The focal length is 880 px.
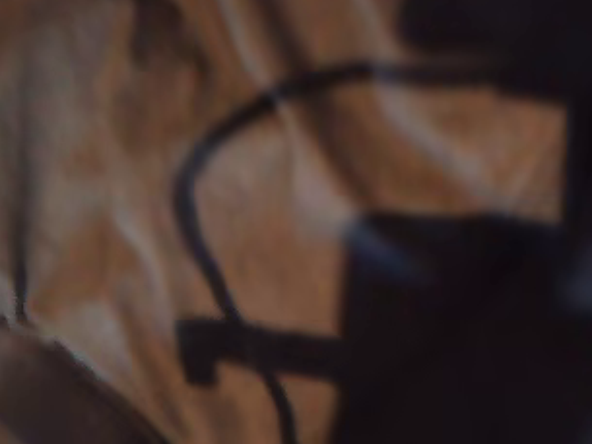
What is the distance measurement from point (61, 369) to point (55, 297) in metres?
0.020

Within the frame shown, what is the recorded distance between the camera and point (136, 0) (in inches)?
8.50

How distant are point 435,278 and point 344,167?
0.032 m

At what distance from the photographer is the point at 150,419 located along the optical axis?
0.220 metres

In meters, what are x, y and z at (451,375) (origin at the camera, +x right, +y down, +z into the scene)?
(0.032, 0.031, 0.177)

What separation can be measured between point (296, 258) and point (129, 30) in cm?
6.8

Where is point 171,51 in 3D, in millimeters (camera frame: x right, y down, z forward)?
(-29, -40, 212)

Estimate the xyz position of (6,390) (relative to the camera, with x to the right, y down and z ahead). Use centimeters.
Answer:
(-7.7, 4.5, 23.7)

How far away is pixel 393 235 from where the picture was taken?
185 mm

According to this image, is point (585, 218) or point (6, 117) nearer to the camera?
point (585, 218)

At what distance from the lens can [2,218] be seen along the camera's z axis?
0.223m

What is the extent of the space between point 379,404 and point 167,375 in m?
0.058

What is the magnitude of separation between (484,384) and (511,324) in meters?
0.013

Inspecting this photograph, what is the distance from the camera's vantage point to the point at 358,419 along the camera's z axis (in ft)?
0.624

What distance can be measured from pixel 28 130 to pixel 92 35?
2.8 centimetres

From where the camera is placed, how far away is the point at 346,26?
0.628 ft

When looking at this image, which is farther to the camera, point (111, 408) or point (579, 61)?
point (111, 408)

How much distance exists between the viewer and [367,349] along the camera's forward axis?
189 mm

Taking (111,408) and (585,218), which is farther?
(111,408)

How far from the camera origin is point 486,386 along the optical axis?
172 mm

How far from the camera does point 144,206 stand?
0.213 metres
